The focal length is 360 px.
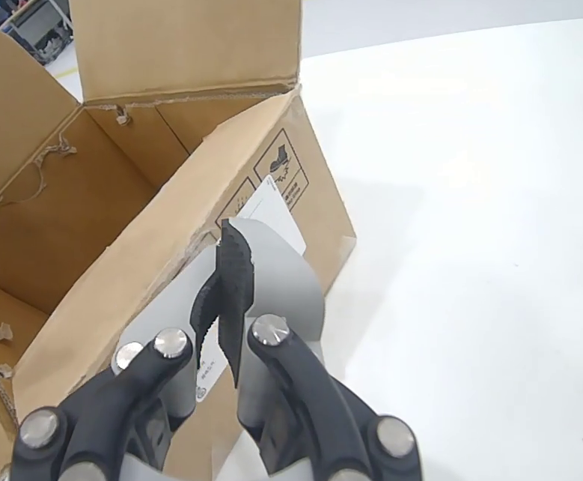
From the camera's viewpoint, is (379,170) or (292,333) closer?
(292,333)

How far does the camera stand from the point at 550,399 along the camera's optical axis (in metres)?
0.22

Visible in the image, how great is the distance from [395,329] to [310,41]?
6.276 ft

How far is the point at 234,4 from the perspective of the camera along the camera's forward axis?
9.11 inches

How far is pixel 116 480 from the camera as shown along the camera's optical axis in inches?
2.11

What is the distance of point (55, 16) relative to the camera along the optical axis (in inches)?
173.87

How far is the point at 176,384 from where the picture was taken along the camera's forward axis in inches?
3.07

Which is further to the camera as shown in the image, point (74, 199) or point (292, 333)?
point (74, 199)

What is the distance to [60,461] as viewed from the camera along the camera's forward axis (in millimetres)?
58

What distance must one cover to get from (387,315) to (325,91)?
1.042 feet

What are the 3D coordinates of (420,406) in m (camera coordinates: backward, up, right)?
(-0.244, -0.108, 0.083)

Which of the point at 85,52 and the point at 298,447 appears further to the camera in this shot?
the point at 85,52

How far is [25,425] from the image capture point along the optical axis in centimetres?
5.9

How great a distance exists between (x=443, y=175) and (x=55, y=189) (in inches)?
15.57

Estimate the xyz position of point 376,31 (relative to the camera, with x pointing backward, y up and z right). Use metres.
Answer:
(-1.687, 0.939, 0.378)

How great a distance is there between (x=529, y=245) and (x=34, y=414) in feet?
1.02

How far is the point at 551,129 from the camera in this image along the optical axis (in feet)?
1.07

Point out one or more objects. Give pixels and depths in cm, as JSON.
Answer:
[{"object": "box", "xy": [118, 195], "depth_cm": 42.7}]
